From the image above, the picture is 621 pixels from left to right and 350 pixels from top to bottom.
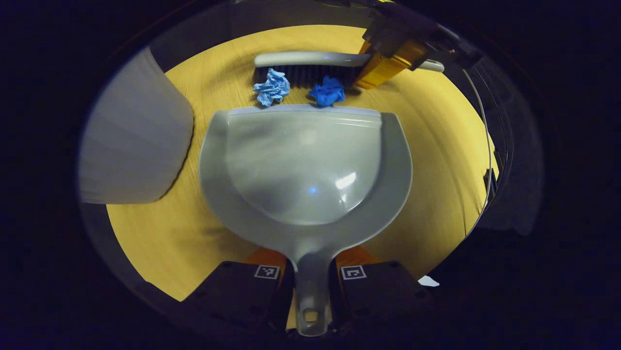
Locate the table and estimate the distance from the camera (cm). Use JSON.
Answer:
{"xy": [436, 160], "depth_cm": 14.6}

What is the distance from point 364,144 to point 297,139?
0.062 metres

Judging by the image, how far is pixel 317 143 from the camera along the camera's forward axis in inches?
5.17

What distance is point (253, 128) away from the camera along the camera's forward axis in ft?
0.414

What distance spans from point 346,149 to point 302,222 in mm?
82

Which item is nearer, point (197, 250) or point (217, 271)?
point (217, 271)

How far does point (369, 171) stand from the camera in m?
0.135

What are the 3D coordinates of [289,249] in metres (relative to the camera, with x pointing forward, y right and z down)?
(0.099, -0.015, 0.058)

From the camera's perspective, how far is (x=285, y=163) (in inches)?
5.09

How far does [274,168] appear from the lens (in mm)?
128

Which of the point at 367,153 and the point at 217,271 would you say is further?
the point at 367,153

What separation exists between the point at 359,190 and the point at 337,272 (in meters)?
0.083

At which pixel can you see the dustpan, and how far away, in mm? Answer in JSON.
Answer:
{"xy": [305, 165], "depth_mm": 131}

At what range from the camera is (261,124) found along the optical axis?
12.7 centimetres

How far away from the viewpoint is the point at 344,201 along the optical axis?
132 mm

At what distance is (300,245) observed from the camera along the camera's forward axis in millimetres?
104

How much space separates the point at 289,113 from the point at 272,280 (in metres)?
0.141

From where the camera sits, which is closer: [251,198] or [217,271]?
[217,271]

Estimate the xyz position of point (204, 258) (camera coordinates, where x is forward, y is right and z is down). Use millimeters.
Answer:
(122, -118, 102)
